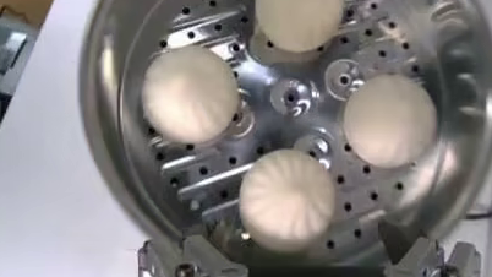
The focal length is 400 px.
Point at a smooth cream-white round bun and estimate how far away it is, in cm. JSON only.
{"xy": [287, 191], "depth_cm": 27.9}
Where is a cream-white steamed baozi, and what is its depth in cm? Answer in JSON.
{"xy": [189, 90], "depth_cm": 29.6}
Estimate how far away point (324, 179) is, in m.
0.294
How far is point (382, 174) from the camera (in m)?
0.342
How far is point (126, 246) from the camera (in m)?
0.445
